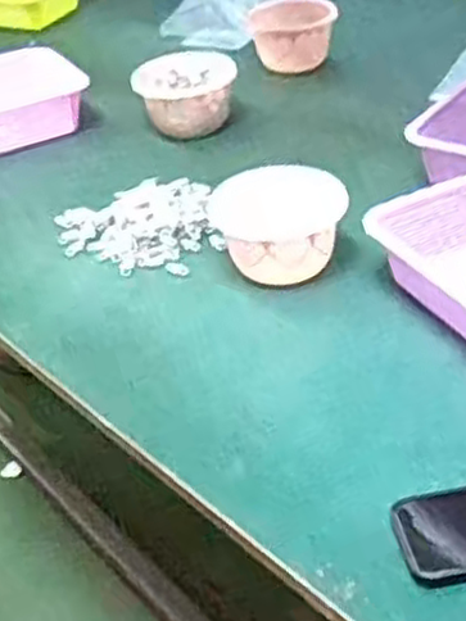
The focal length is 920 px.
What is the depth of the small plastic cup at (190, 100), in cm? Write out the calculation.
Edge pixels: (129, 78), (236, 78)
Actual size: about 15.8 cm
Size in the image = 236 - 129 = 107 px
Distance = focal length * actual size / size in the image = 920 * 15.8 / 107 = 135.9 cm
